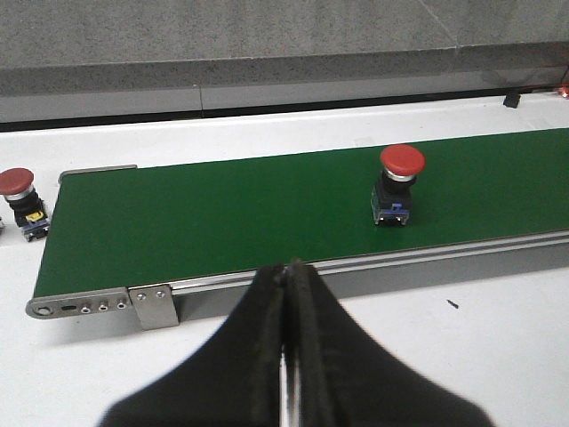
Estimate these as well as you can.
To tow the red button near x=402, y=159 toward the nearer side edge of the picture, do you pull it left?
no
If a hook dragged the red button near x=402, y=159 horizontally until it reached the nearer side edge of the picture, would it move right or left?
right
